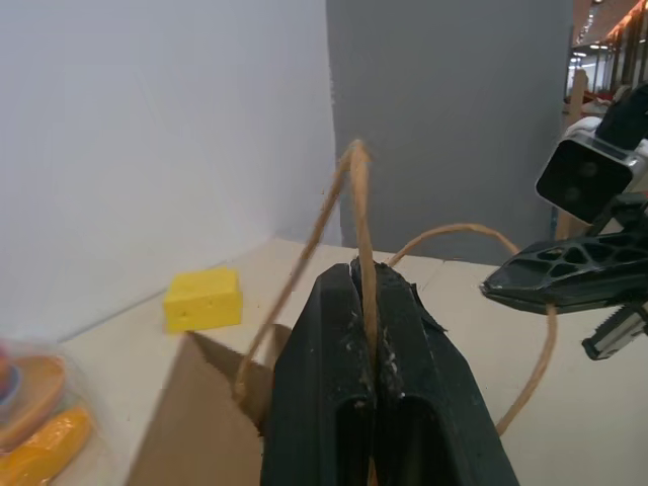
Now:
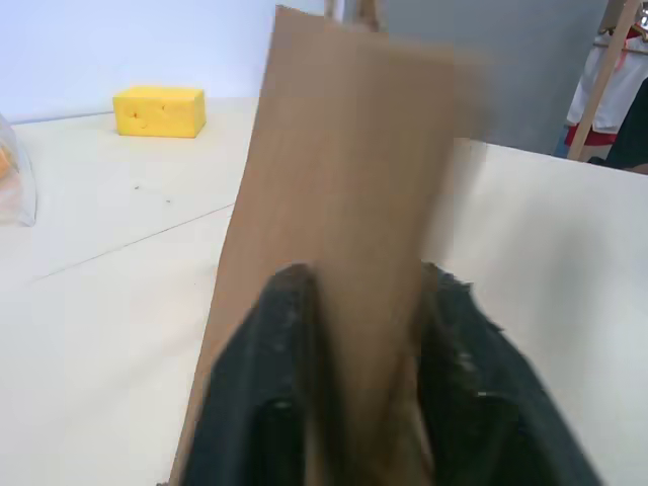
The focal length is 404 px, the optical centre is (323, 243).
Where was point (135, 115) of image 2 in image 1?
[184, 314]
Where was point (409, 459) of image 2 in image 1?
out of view
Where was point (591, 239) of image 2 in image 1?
out of view
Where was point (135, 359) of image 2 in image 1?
out of view
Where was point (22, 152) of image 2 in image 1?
[90, 381]
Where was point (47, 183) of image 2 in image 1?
[128, 428]
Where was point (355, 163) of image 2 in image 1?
out of view
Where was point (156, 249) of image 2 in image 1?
out of view
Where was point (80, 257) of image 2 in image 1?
out of view
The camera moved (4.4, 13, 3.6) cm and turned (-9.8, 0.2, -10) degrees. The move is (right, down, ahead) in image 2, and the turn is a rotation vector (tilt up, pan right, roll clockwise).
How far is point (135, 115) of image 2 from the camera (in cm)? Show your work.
Same point in image 1: (184, 314)
Lens distortion: small
With the camera's turn undone = (184, 314) rotated by (9.8, -0.2, 10) degrees = (180, 220)
Shift in y = 220 - 115 = 105 px
Pixels from centre = 220 - 243 = -23 px
Depth = (focal length * move down - pixels from centre * move ahead) / shift = (404 * 13 - (-23) * 3.6) / 105 = (5252 - (-82.8)) / 105 = 5334.8 / 105 = 50.8 cm
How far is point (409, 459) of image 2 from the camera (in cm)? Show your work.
Same point in image 1: out of view, so can't triangulate
Depth by eye: about 7.2 cm
